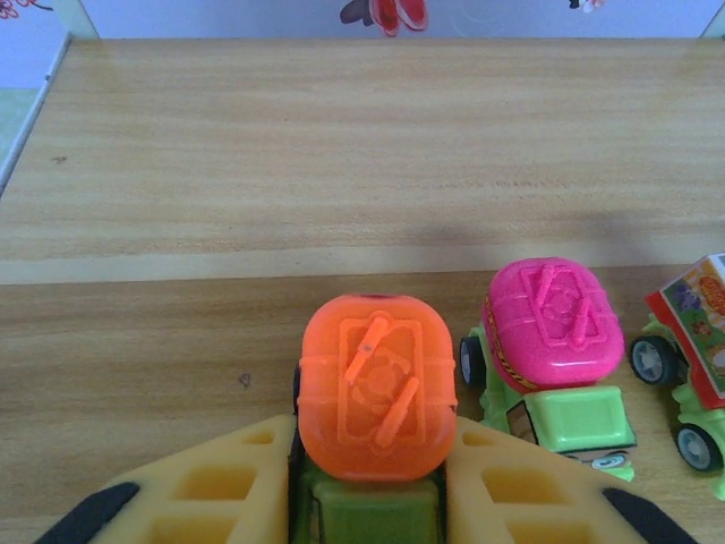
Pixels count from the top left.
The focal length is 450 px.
Which is nearer to us in this shot, the magenta-topped truck at pixel x=554, y=322 or pixel x=640, y=198? Return JSON. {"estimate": "magenta-topped truck at pixel x=554, y=322"}
Give me the depth of the orange-topped truck at pixel x=375, y=385. (in cm) Return JSON. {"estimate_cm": 6.9}
distance from the magenta-topped truck at pixel x=554, y=322 to the shelf board at pixel x=341, y=170? (in cm) Return JSON. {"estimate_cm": 9.1}
Could you work out the distance between pixel x=640, y=198 and the orange-topped truck at pixel x=375, y=385? (in cm) Return JSON. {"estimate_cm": 13.4}
If I'm looking through this camera, how far away is the shelf board at pixel x=341, y=170? (in cm) Return JSON. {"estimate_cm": 15.5}
Could you tell me how far apart pixel x=360, y=100 and pixel x=249, y=278 really are? (in cm) Return JSON. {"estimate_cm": 8.6}
